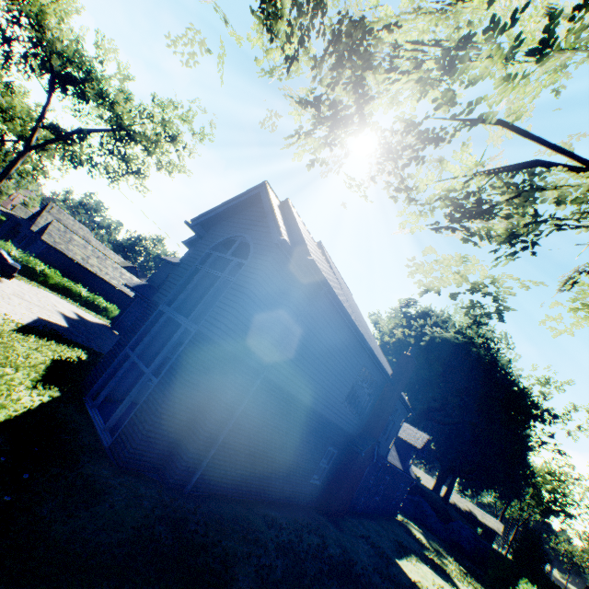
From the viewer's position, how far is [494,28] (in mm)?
1529

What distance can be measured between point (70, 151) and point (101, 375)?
20329 mm

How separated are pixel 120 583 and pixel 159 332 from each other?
7.32 meters

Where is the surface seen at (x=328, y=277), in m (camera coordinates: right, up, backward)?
(1.17, 0.59, -10.27)

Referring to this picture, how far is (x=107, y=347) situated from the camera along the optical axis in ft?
54.3

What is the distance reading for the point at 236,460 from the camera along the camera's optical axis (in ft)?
28.8

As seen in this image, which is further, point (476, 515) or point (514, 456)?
point (476, 515)

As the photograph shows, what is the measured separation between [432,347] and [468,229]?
46.1 metres

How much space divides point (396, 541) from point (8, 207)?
9466cm

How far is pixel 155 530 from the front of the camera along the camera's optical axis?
561 cm

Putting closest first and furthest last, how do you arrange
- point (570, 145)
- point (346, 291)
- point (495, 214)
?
point (495, 214), point (570, 145), point (346, 291)

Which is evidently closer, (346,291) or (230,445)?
(230,445)

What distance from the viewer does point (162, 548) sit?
5.41 m

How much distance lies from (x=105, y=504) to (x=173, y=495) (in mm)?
1894

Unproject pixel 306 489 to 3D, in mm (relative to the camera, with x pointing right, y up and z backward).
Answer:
(482, -8158, -12344)

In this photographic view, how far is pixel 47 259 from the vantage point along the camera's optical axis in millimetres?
29453

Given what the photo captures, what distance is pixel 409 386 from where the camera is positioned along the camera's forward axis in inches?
2103

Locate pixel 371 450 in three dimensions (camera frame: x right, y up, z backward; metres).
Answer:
(3.91, -7.95, -15.00)

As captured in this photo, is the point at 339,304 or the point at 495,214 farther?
the point at 339,304

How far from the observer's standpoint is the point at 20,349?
34.4 ft

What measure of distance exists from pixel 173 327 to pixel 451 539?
3853 centimetres

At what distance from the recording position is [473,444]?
179ft

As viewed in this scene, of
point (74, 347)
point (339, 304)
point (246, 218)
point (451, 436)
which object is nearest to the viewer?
point (339, 304)
